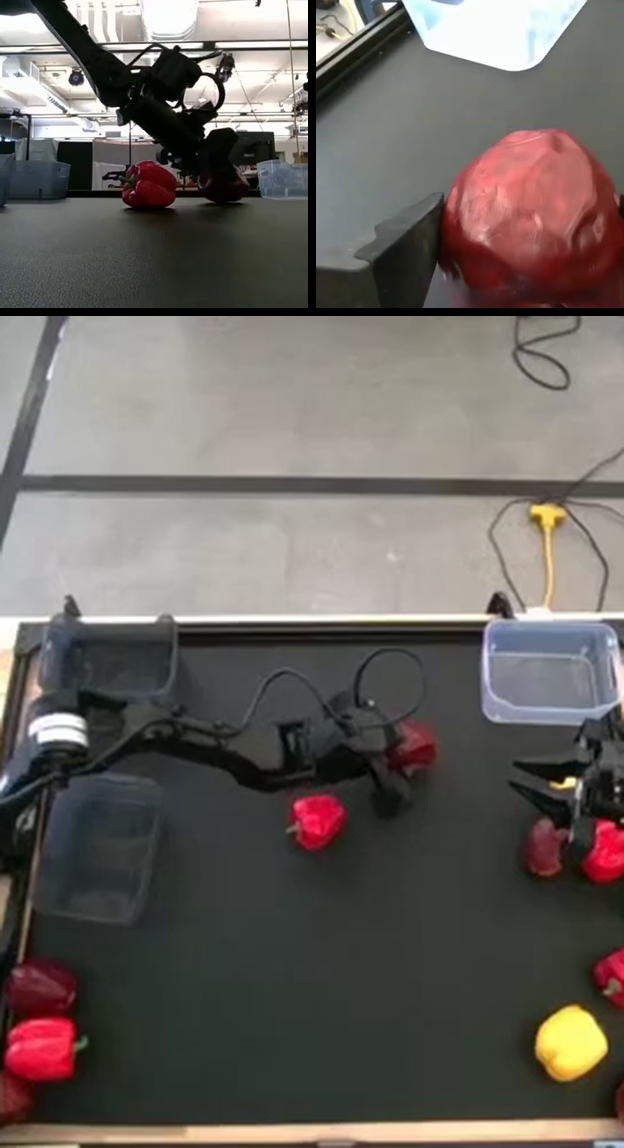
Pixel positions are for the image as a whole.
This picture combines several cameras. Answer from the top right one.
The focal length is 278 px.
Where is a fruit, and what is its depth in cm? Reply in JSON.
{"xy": [536, 209], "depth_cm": 7.8}
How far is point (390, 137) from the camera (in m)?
0.190
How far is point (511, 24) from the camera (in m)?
0.199
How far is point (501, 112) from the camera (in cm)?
19.3
